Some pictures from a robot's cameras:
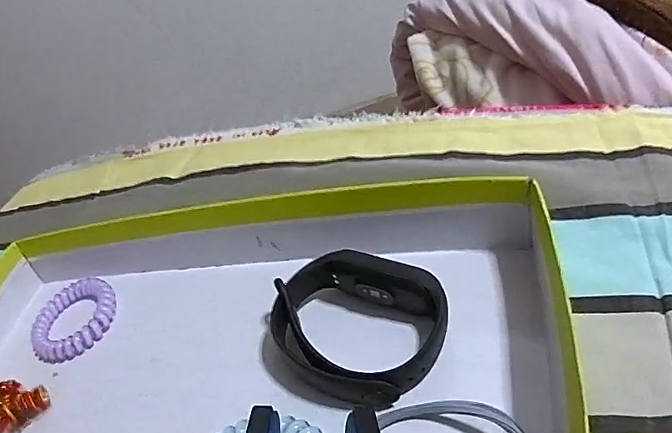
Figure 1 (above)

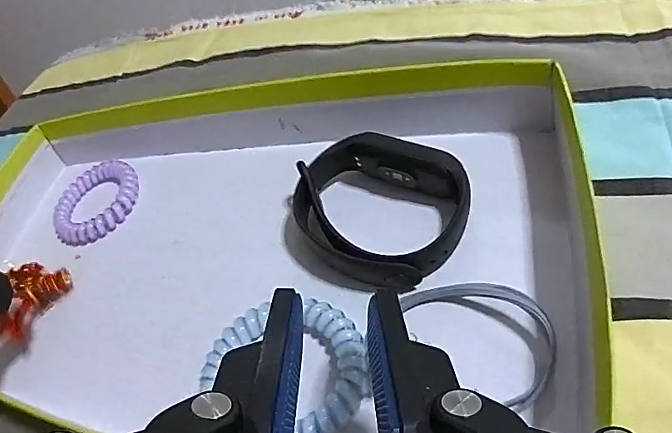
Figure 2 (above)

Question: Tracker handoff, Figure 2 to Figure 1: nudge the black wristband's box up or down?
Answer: down

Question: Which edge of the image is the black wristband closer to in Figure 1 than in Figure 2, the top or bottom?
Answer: bottom

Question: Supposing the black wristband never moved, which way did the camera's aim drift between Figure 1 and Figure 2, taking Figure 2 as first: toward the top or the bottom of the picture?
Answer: the top

